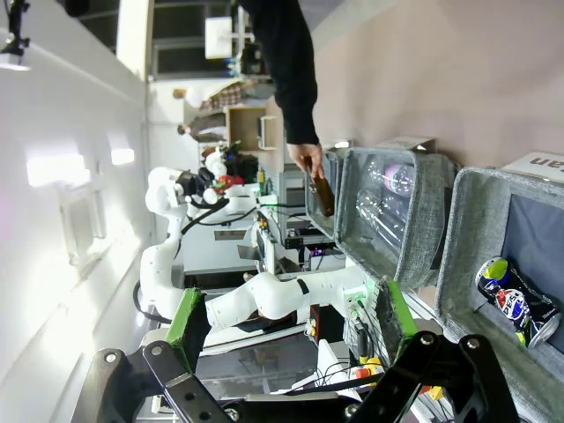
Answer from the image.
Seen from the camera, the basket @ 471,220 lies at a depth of 39 centimetres.
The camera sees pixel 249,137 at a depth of 261 centimetres.
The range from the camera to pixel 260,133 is 246 centimetres.
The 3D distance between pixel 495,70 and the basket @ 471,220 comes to 22 centimetres.
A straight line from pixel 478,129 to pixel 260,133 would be 217 centimetres long.
